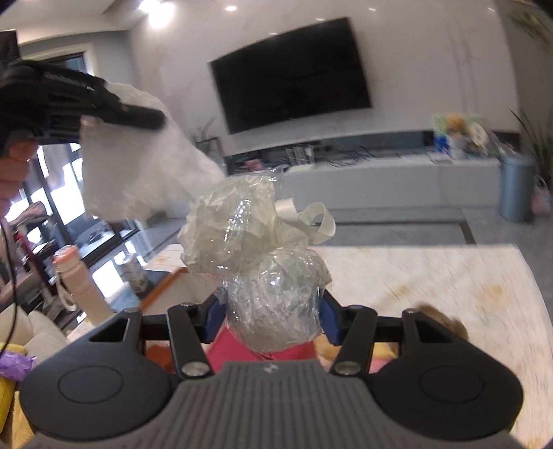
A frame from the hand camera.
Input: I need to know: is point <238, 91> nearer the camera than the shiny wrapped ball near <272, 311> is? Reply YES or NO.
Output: NO
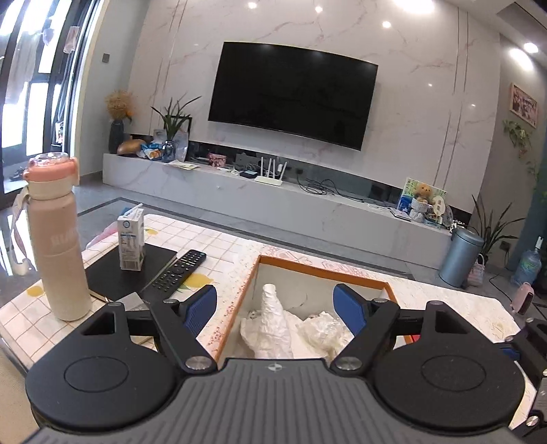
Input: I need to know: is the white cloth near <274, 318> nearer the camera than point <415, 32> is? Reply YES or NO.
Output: YES
